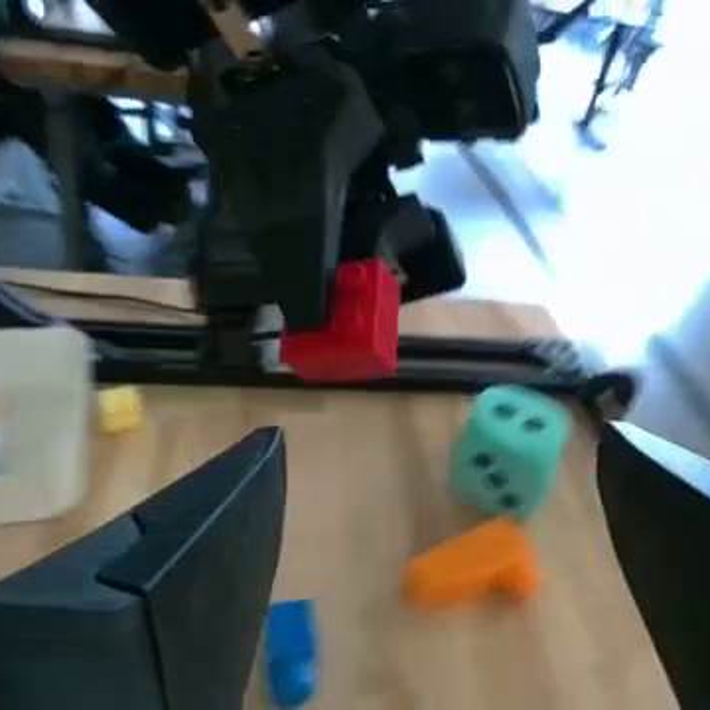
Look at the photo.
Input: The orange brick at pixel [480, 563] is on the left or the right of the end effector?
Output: Right.
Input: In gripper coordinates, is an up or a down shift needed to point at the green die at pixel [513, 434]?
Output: Down.
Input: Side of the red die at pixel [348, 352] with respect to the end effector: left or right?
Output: Left.
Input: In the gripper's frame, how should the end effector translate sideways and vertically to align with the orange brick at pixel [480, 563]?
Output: Right by 5.1 cm / down by 25.5 cm.
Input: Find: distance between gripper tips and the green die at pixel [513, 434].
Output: Around 42.1 cm.
